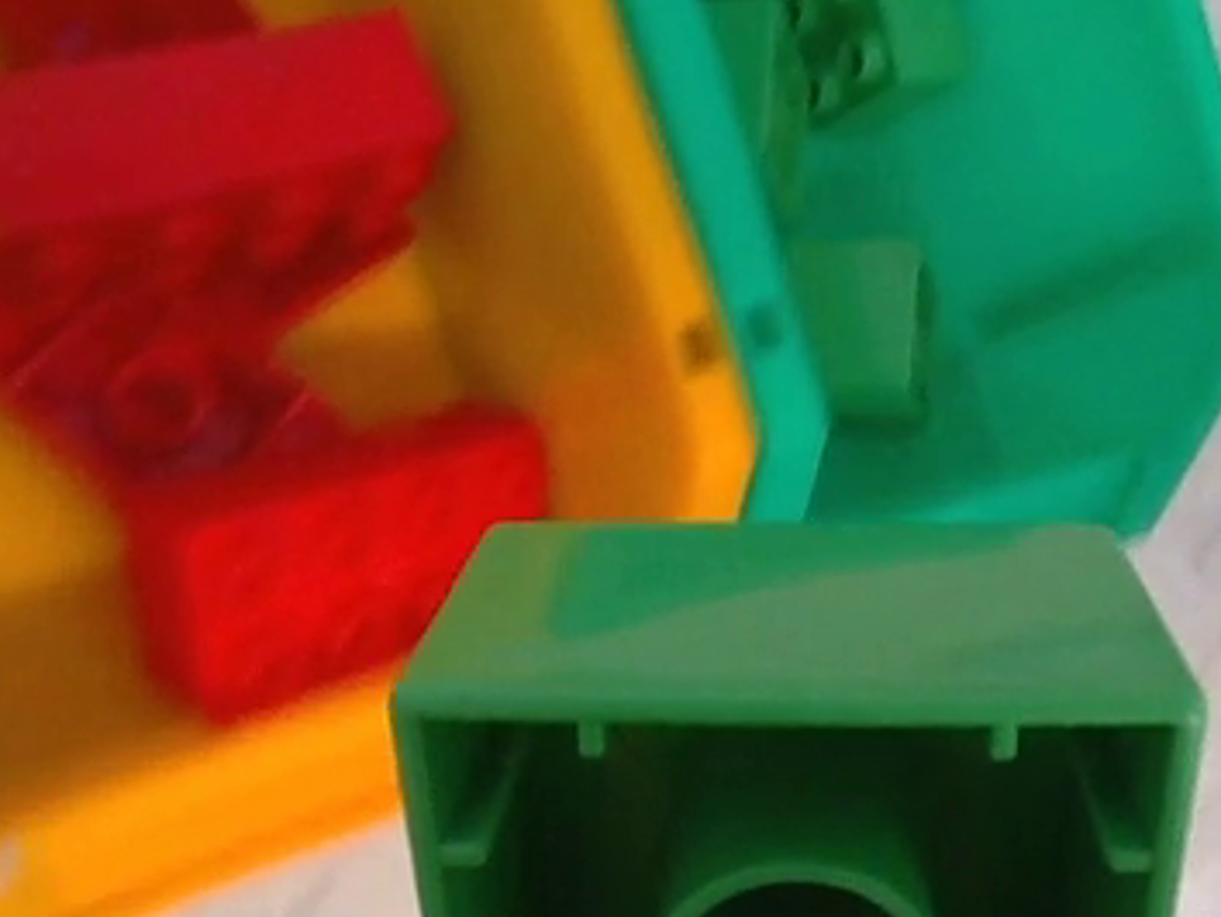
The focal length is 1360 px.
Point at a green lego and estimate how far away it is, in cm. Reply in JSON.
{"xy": [798, 818], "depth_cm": 6.1}
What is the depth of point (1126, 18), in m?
0.25
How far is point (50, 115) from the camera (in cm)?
16.7
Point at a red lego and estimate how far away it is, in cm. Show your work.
Position in the image: (284, 577)
Edges: (139, 616), (544, 514)
Size in the image = sqrt((544 - 139)**2 + (616 - 514)**2) = 418 px
Actual size ~ 6.6 cm
Depth = focal length * actual size / size in the image = 1360 * 6.6 / 418 = 21.5 cm
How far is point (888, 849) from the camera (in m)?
0.06
